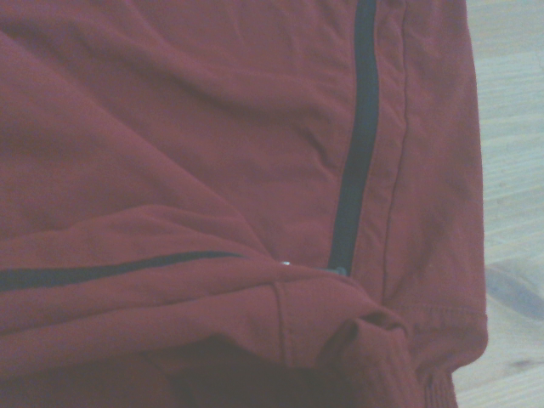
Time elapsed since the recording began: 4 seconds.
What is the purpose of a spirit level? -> A spirit level is used to check whether a surface is horizontal or vertical.
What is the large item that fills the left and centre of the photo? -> A red fabric garment
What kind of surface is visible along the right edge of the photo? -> A light wooden surface
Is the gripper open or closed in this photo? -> The gripper is not visible in this photo, so its state cannot be determined.
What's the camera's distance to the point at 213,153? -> 19.1cm.
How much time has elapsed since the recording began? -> 4 seconds have elapsed since the recording began.
